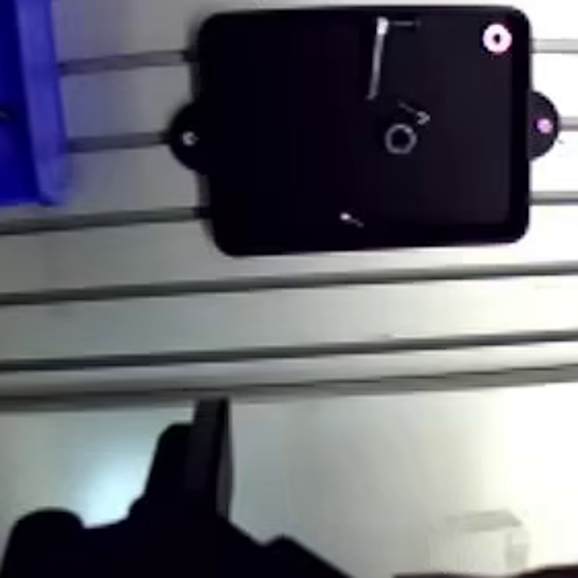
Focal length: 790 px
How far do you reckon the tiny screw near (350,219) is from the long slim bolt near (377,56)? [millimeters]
103
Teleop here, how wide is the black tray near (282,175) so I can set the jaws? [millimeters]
153
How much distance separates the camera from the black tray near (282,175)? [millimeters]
481
